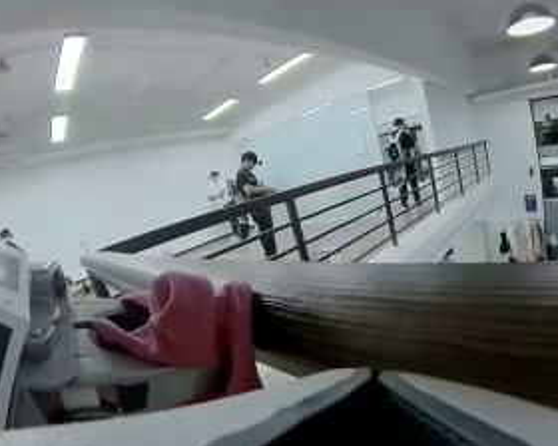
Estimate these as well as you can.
**What's the distance between the spot at (459,204) and the spot at (208,102) (feet)?**
20.6 ft.

**From the camera's point of view, is the spot at (423,132) more than 29 ft away? Reply YES or NO.**
NO.

**Is it the case that the spot at (208,102) lies farther from the camera than the spot at (431,106)? Reply YES or NO.**
YES.

**How much distance separates the camera from the spot at (214,124) (feet)?**
24.9 ft.

